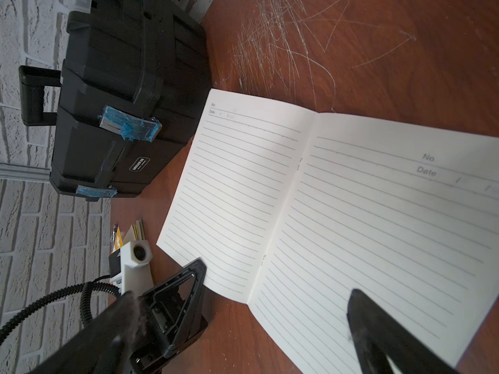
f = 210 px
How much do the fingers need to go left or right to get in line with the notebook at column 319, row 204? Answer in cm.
6.4cm to the right, approximately.

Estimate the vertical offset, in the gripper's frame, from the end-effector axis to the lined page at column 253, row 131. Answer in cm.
The gripper should go 3.3cm up.

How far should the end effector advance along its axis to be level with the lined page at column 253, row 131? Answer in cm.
Close to 16.4cm.

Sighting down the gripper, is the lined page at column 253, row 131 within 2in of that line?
Yes.

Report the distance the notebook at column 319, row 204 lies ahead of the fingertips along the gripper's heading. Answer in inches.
About 3.7in along the axis.

